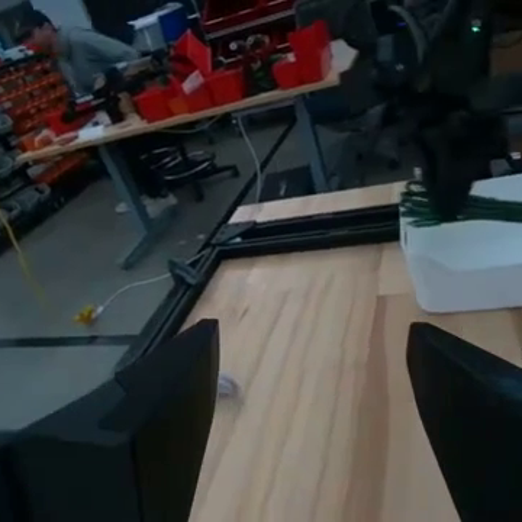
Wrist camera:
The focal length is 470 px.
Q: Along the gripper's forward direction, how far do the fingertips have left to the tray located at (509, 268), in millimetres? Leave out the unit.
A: 317
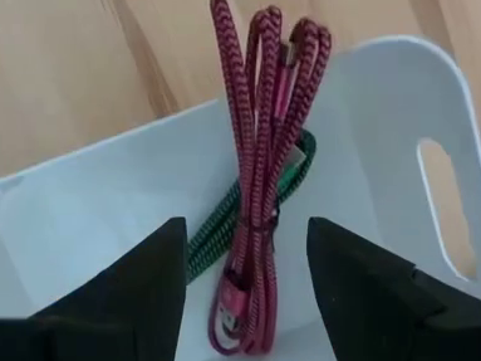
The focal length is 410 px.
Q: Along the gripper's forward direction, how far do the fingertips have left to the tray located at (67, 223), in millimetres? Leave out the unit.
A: 80
